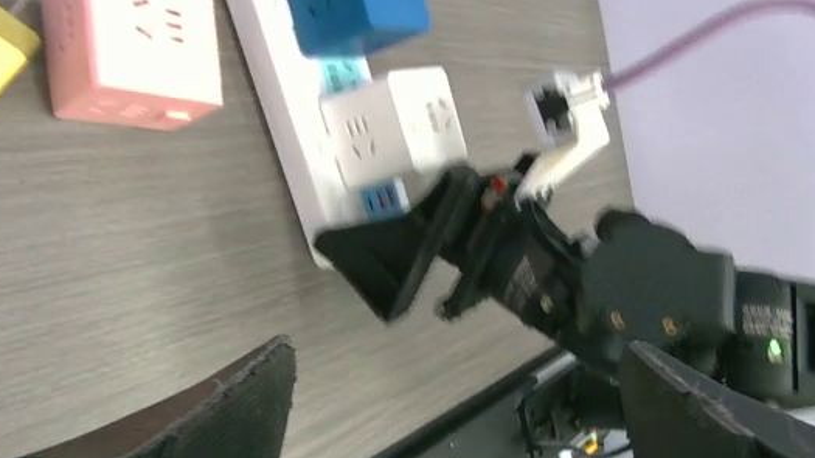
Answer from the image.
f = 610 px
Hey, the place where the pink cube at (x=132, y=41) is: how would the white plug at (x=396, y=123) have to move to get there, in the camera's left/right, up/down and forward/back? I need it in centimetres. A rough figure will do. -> left 10 centimetres, up 1 centimetre and back 9 centimetres
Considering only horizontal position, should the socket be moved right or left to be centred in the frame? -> right
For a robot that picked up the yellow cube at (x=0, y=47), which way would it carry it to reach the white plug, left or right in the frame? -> right
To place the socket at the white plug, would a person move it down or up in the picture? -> down
